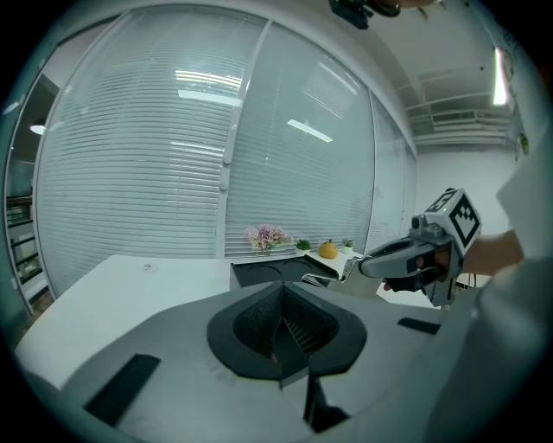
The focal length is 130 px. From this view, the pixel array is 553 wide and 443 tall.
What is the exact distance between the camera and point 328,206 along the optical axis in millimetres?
709

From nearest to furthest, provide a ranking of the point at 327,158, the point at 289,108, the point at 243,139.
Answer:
1. the point at 243,139
2. the point at 289,108
3. the point at 327,158

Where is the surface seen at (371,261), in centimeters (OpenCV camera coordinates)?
(12.6, 5.7, 14.8)

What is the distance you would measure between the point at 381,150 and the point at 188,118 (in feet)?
4.70

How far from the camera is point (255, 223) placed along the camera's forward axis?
543mm

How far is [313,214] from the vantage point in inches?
26.29

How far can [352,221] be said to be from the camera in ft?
2.71

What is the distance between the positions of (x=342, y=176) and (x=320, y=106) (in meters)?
0.45

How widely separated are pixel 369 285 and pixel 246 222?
460 millimetres

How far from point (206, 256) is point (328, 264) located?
20.33 inches

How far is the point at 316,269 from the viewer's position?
0.34 meters

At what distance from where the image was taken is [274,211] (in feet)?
1.88

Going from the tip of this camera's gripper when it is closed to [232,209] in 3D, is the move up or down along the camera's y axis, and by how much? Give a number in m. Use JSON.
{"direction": "up", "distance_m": 0.090}

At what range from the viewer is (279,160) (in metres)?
0.55

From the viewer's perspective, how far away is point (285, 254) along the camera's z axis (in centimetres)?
59.9

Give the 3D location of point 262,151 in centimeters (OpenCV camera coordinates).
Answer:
(-6.5, -28.5, 51.3)

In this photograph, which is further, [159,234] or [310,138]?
[310,138]

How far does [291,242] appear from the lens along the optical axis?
0.56 m

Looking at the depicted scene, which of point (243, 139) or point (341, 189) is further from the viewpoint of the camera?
point (341, 189)

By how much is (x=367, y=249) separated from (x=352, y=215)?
0.42m

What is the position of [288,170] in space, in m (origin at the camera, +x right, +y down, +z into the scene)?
(0.048, -0.225, 0.575)

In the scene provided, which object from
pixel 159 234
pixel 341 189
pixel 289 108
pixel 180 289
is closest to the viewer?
pixel 180 289

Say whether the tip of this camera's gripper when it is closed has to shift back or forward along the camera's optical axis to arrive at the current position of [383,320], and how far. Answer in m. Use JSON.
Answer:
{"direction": "back", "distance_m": 0.068}

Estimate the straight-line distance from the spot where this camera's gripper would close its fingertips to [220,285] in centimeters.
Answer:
29.6

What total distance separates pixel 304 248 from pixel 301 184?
11.95 inches

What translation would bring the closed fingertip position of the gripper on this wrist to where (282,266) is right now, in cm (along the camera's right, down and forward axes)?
(0.4, 7.3, 23.0)
